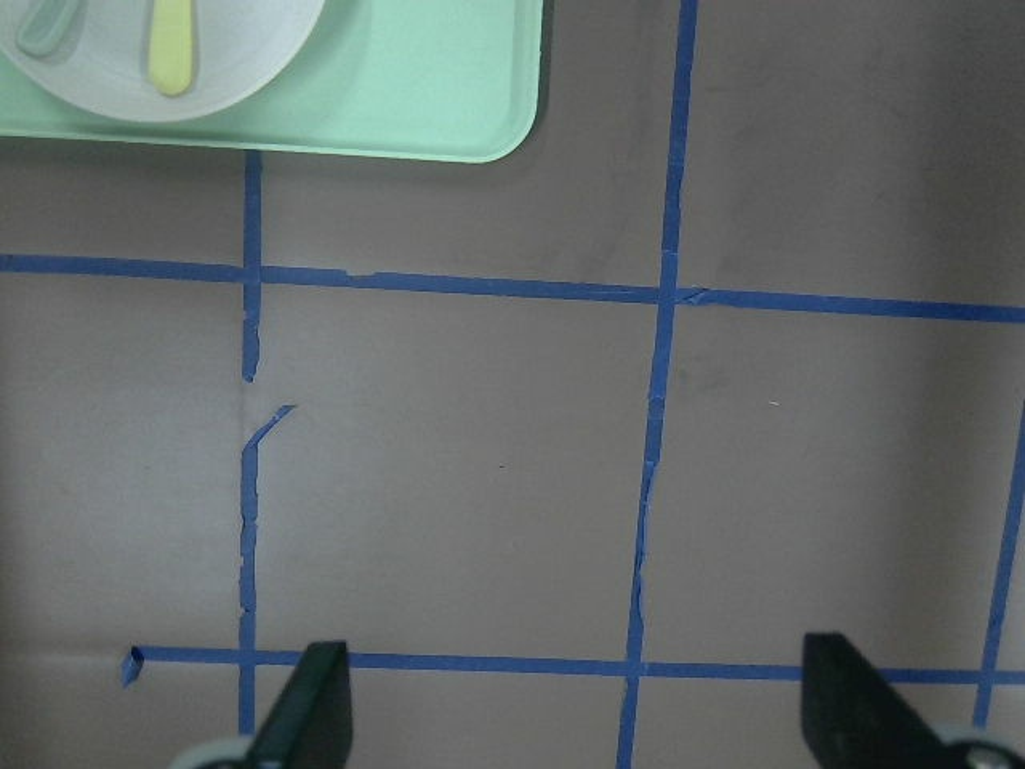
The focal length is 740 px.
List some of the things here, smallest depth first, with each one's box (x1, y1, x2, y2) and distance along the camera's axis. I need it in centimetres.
yellow plastic utensil: [149, 0, 195, 96], 40.4 cm
white plate: [0, 0, 325, 122], 40.8 cm
light green tray: [0, 0, 545, 162], 41.8 cm

